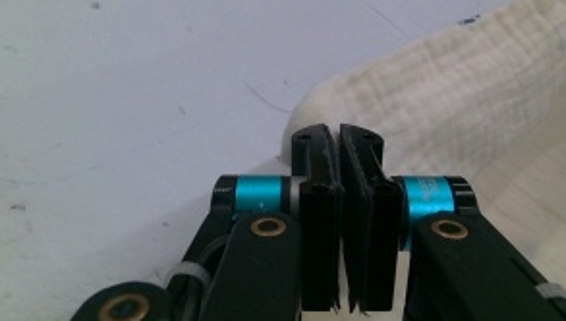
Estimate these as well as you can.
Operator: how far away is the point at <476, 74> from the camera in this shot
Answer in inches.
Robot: About 7.2 in from the camera.
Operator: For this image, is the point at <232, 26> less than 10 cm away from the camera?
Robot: No.
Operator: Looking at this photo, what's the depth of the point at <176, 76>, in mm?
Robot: Roughly 232 mm from the viewpoint.
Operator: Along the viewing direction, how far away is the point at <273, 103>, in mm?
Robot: About 234 mm from the camera.
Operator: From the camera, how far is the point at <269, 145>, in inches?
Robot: About 8.4 in.
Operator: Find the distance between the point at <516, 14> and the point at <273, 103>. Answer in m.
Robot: That's roughly 0.130 m.
